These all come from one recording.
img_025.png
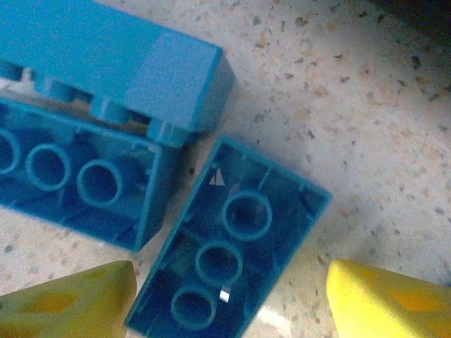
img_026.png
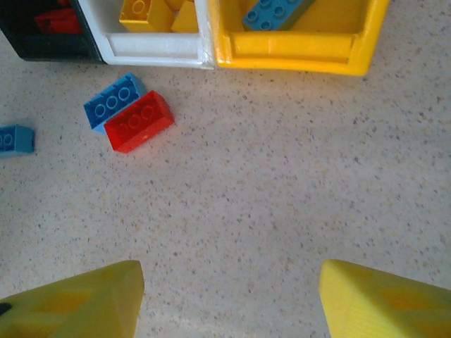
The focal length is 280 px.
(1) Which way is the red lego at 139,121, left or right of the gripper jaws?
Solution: left
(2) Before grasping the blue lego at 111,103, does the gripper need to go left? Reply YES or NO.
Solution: YES
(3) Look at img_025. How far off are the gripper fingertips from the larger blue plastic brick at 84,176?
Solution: 55 mm
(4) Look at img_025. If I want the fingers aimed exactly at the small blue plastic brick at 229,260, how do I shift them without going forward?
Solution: left 1 mm and up 12 mm
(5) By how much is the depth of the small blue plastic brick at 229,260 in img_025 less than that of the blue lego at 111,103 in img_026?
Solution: 200 mm
